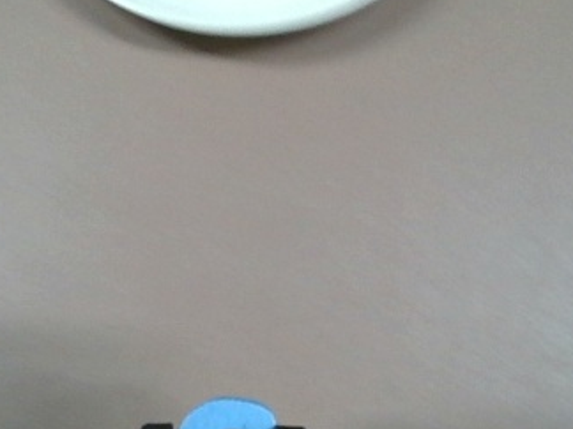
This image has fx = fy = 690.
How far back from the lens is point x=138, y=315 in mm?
273 mm.
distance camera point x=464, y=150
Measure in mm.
289 mm.
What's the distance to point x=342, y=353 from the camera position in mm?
274 mm.
